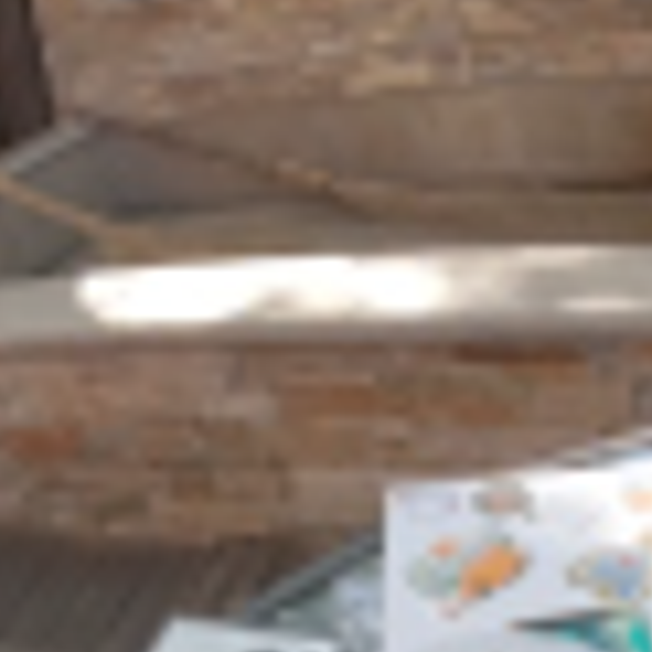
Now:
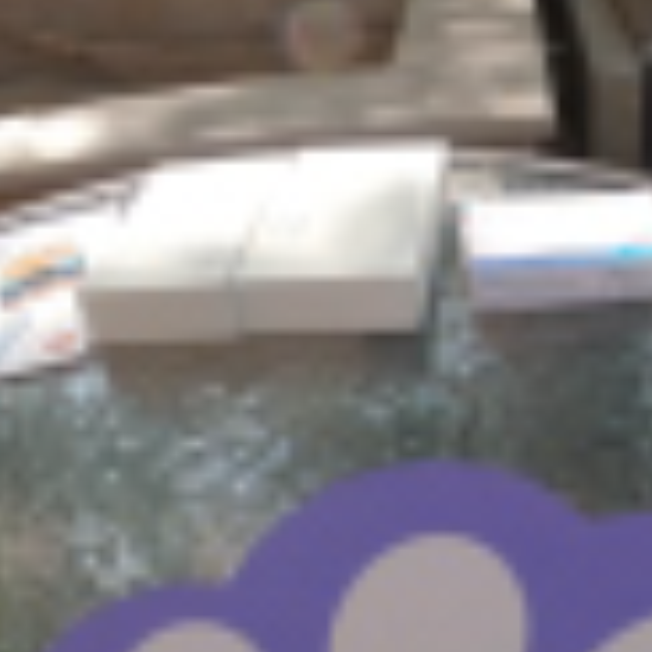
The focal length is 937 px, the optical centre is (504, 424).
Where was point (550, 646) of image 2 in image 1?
out of view
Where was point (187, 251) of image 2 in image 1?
out of view
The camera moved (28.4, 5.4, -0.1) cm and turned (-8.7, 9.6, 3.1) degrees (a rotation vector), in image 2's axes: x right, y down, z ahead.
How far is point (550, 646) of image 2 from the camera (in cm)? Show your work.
In image 1: out of view, so can't triangulate
Depth ≈ 25.8 cm
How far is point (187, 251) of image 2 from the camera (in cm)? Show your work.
In image 1: out of view, so can't triangulate
Depth ≈ 38.6 cm
